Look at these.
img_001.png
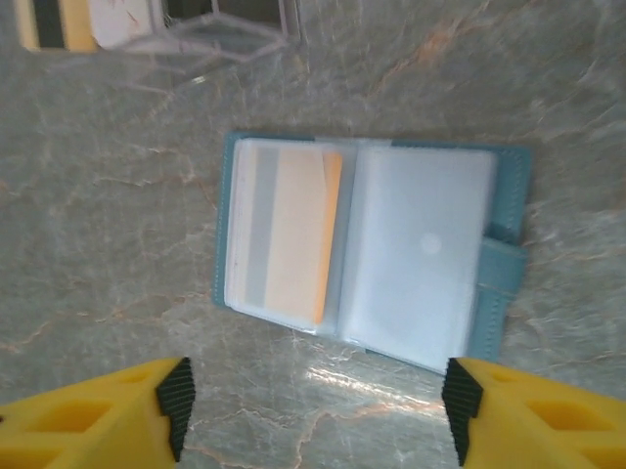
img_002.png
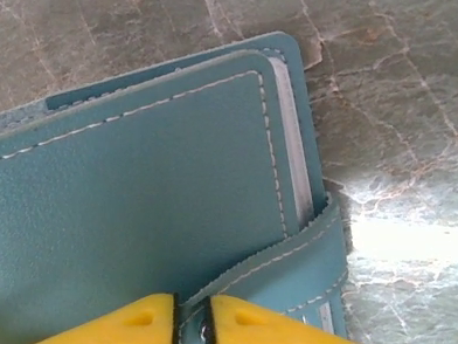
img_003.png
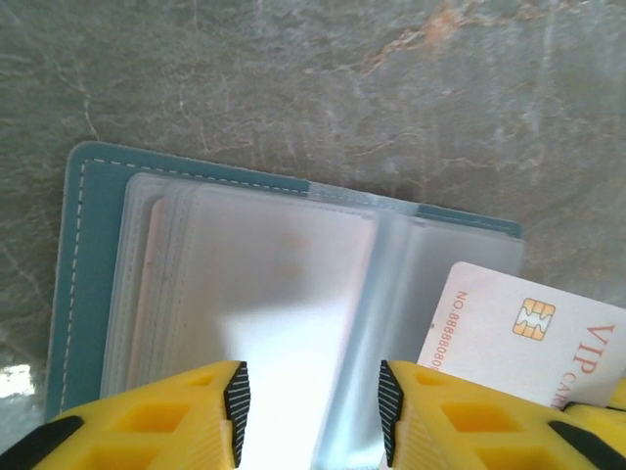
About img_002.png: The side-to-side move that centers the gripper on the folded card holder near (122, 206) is 1.5 cm to the left.
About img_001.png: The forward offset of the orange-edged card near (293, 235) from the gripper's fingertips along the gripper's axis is 10.8 cm.
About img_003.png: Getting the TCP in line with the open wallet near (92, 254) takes 5.0 cm to the left and 3.1 cm up.
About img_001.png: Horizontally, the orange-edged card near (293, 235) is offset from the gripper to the left.
